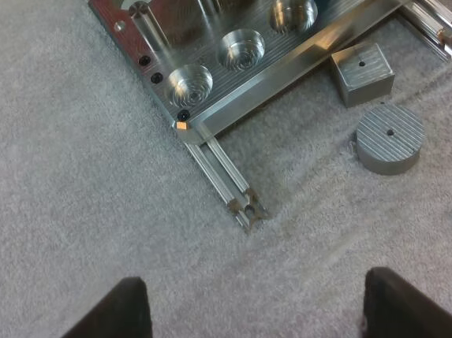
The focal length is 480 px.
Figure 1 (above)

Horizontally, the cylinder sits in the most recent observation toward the left.
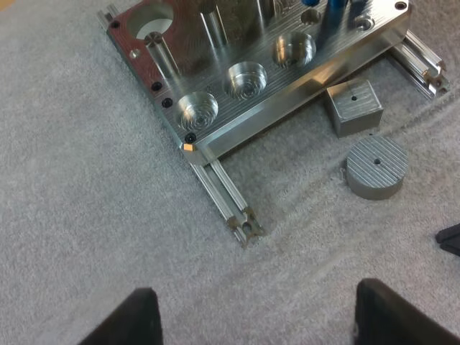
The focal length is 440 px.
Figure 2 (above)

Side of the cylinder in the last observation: left.
